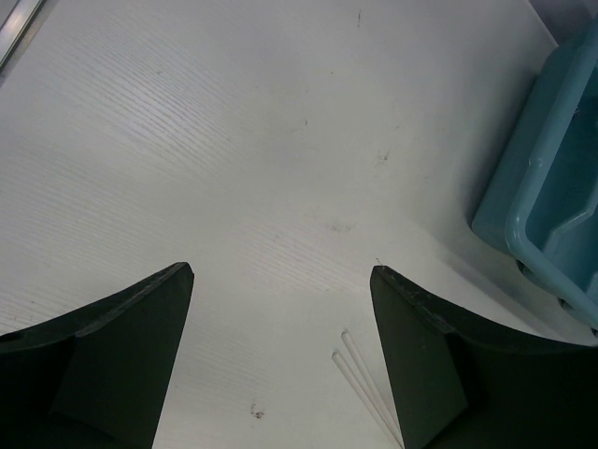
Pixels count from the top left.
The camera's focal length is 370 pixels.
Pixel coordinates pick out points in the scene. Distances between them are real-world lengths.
As the crow flies, pixel column 97, row 164 to pixel column 349, row 94 is 22.6 cm.
Of pixel column 356, row 149 and the table at pixel column 234, row 140, the shallower in depth is the table at pixel column 234, row 140.
From the viewpoint of this photo, pixel column 341, row 34 is 33.4 cm away.
Between pixel column 331, row 339 and the table at pixel column 234, row 140, the distance is 20.9 cm.
For pixel column 335, row 296 versus pixel column 97, row 164, the deeper object is pixel column 335, row 296.
From the camera's viewpoint, the closer of pixel column 457, row 408 and pixel column 349, row 94 is pixel column 457, row 408.
From the lens, pixel column 331, row 339 is about 36.0 cm away.
The distance separating pixel column 341, row 34 and pixel column 335, row 296 is roughly 24.7 cm.
